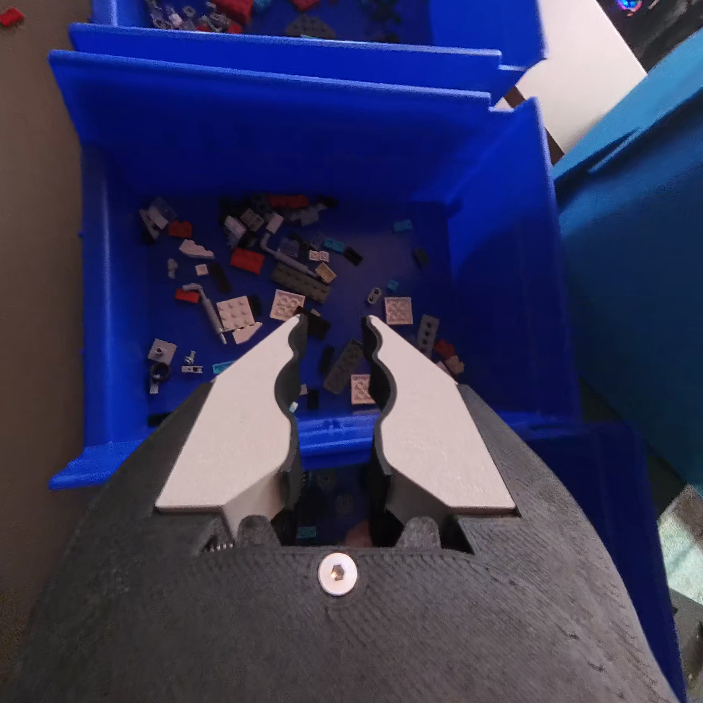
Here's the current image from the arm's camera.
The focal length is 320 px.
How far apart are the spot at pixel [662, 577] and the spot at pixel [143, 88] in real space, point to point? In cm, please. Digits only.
40.9

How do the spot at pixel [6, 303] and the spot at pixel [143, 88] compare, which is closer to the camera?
spot at pixel [143, 88]

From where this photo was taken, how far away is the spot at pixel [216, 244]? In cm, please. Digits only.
25.9

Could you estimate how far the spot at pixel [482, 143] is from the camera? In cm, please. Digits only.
24.3

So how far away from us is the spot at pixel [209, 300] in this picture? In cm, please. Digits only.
24.9

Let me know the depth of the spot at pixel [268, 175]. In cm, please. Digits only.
24.7

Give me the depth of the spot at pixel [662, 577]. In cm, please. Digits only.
20.2

